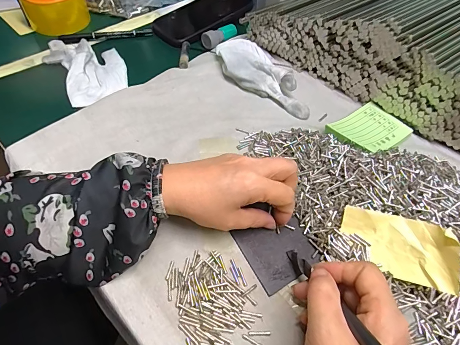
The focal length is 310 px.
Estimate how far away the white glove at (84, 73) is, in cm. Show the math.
Edge pixels: (43, 62), (125, 62)
Physical size ≈ 11.4 cm
Size in pixels = 125 - 43 = 82 px
Depth = focal length · physical size / size in pixels = 310 · 11.4 / 82 = 43.1 cm
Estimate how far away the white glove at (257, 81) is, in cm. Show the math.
Edge pixels: (217, 45), (310, 113)
Physical size ≈ 15.9 cm
Size in pixels = √((310 - 217)² + (113 - 45)²) = 115 px
Depth = focal length · physical size / size in pixels = 310 · 15.9 / 115 = 42.9 cm
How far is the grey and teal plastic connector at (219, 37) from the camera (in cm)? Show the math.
Edge pixels: (201, 43), (237, 30)
Physical size ≈ 6.0 cm
Size in pixels = √((237 - 201)² + (43 - 30)²) = 38 px
Depth = focal length · physical size / size in pixels = 310 · 6.0 / 38 = 48.9 cm
